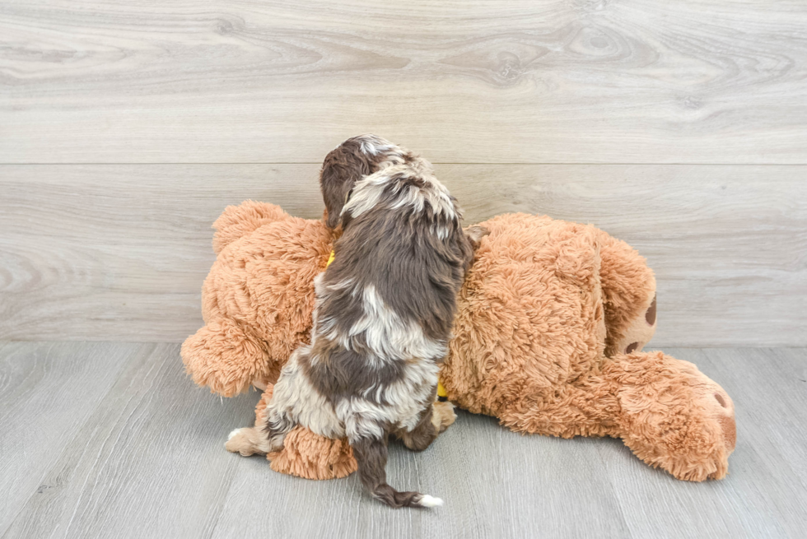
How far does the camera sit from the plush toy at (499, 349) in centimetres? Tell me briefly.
76.8 cm.
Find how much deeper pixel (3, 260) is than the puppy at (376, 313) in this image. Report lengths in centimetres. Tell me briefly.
About 26.3 cm further away.
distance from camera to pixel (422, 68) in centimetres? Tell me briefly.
About 82.6 cm from the camera.
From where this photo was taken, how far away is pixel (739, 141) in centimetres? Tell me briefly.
Around 85.9 cm.
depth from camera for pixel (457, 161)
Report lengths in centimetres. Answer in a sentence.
It's 86.2 cm away.
